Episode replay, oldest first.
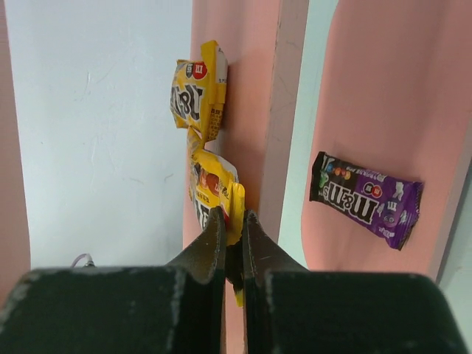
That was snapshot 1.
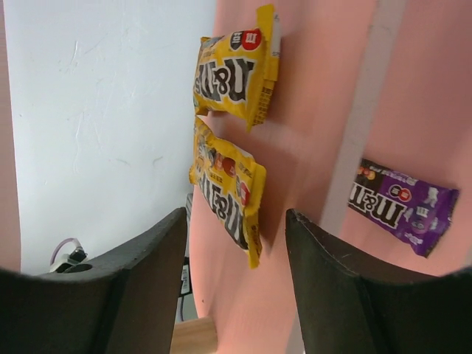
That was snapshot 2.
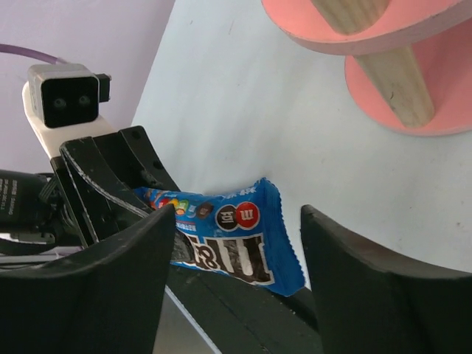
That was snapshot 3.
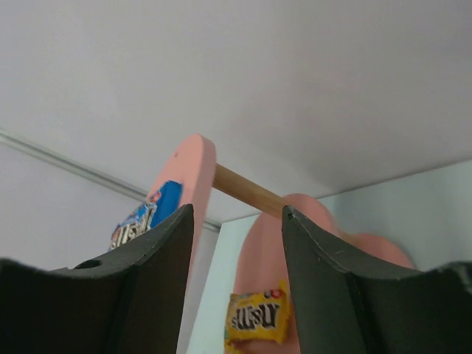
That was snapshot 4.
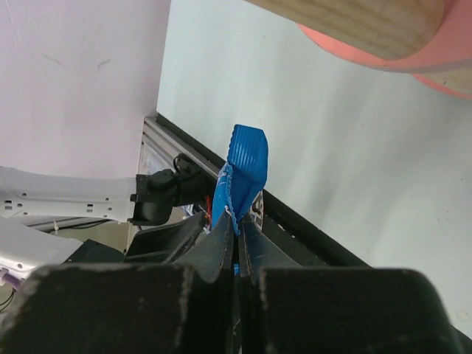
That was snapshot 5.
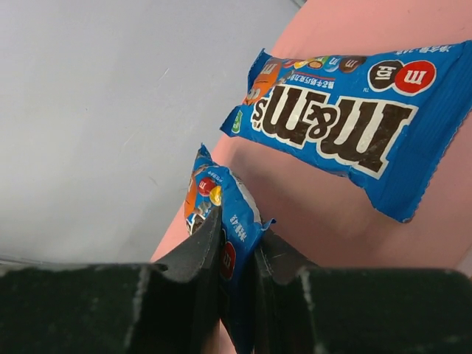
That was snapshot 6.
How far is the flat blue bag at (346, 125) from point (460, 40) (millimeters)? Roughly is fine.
about 52 mm
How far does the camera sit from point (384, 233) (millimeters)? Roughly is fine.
about 104 mm
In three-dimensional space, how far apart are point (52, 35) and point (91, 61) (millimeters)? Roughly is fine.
about 83 mm
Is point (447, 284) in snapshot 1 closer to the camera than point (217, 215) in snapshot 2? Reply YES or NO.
NO
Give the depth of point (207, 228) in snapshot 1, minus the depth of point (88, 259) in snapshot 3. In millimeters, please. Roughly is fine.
24 mm
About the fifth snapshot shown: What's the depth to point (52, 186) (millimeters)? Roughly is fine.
about 430 mm
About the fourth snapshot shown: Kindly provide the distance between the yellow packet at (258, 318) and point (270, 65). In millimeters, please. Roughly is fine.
about 298 mm
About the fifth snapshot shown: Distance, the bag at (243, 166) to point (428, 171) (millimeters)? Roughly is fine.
about 233 mm
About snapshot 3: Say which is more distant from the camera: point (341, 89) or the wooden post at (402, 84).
point (341, 89)
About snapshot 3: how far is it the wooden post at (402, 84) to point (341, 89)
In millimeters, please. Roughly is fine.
about 164 mm
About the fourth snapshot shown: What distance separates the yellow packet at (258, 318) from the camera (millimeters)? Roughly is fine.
about 316 mm
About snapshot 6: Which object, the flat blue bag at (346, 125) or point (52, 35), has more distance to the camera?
point (52, 35)
